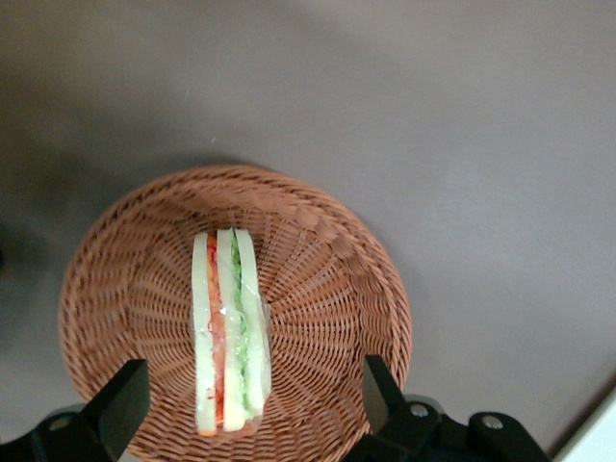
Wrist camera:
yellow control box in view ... nope
